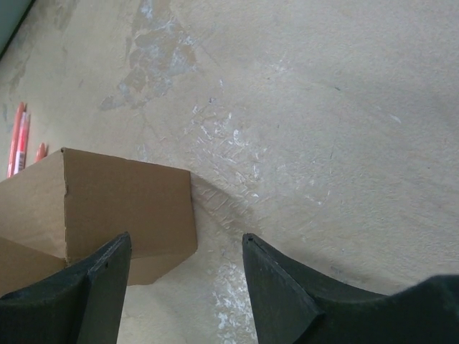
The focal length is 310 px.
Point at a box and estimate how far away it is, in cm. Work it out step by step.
Pixel: (87, 196)
Edges: (67, 262), (88, 153)
Apparent size = sqrt((88 - 67)^2 + (262 - 153)^2) = 111 px
Real size ≈ 5.3 cm
Depth = focal length * real size / apparent size = 310 * 5.3 / 111 = 14.8 cm
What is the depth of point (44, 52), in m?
0.404
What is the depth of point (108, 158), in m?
0.163
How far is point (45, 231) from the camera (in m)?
0.145
